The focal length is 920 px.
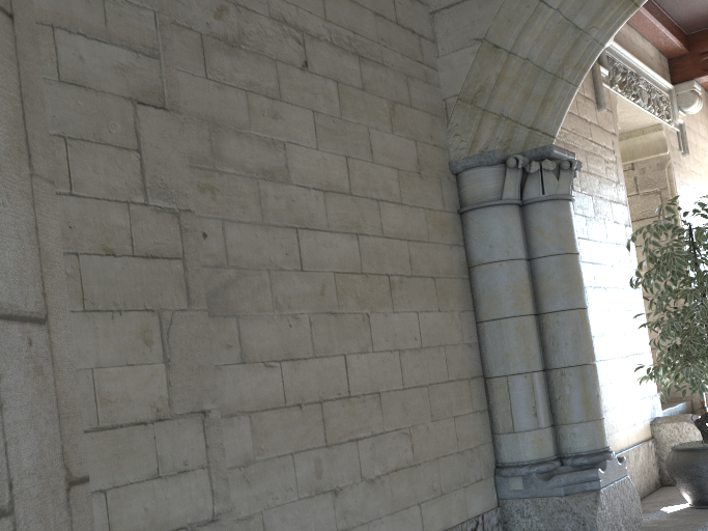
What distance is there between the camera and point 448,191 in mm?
3806

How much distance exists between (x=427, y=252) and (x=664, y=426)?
8.83 ft

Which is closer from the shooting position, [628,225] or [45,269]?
[45,269]

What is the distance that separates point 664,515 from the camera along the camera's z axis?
4518 millimetres

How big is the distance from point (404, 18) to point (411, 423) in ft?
5.38

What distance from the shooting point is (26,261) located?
1.94m

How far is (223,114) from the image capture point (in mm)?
2700

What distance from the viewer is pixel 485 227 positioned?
3745 millimetres

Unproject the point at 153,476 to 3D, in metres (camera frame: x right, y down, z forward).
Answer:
(-0.48, 0.51, 2.22)

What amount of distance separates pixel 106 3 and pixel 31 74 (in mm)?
372

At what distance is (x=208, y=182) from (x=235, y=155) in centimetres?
16

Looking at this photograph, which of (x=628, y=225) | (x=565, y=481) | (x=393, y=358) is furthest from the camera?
(x=628, y=225)

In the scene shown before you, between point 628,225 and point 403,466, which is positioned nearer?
point 403,466

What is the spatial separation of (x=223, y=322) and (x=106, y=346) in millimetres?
417

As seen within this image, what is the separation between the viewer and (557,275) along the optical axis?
12.3 ft

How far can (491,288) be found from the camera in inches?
146

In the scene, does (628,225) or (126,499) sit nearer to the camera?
(126,499)

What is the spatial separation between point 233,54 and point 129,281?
0.86 meters

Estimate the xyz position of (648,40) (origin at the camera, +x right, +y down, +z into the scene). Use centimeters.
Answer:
(225, -172, 706)

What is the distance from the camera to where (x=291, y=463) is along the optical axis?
2653mm

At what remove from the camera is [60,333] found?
204 cm

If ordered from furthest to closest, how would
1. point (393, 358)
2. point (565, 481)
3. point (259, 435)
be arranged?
point (565, 481) > point (393, 358) > point (259, 435)

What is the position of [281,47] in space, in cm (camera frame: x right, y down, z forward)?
(-23, -70, 301)
